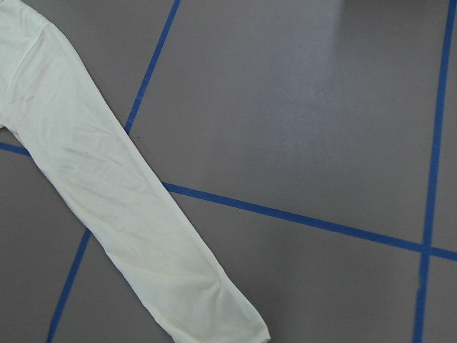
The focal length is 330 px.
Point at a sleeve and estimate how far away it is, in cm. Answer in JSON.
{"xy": [61, 118], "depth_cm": 47.4}
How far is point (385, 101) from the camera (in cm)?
43.7
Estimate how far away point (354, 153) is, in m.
0.420
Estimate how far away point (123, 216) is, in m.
0.423
